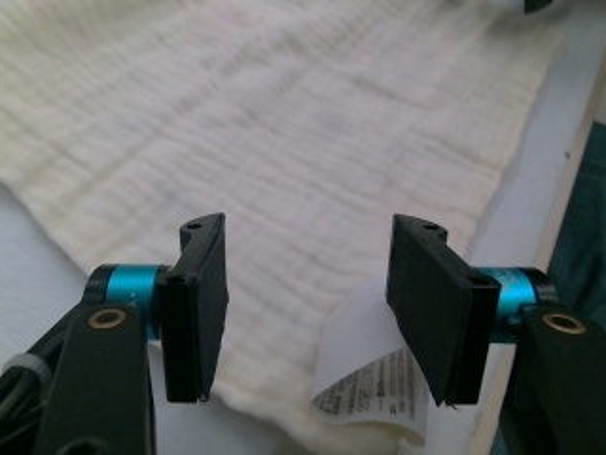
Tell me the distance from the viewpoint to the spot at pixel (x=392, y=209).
~6.8 in
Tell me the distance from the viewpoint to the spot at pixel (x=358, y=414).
~4.6 in
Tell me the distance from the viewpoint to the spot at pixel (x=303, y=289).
~5.7 in
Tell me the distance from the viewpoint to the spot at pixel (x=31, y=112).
~6.9 in
